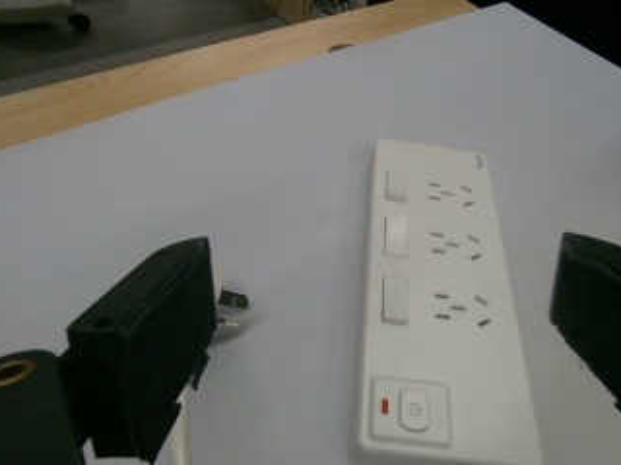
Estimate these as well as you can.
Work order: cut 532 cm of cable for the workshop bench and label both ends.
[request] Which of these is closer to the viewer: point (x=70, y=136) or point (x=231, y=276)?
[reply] Point (x=231, y=276).
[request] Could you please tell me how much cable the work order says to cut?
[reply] 532 cm
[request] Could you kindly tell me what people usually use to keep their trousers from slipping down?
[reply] A belt
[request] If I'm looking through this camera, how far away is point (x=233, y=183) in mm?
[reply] About 308 millimeters.
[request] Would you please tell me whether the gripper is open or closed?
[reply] The gripper is open.
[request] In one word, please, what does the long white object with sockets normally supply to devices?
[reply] Electricity
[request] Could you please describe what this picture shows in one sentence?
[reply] A white power strip with switches lies on a pale tabletop between the black fingers of a gripper, with a plug and cable partly hidden behind the left finger.
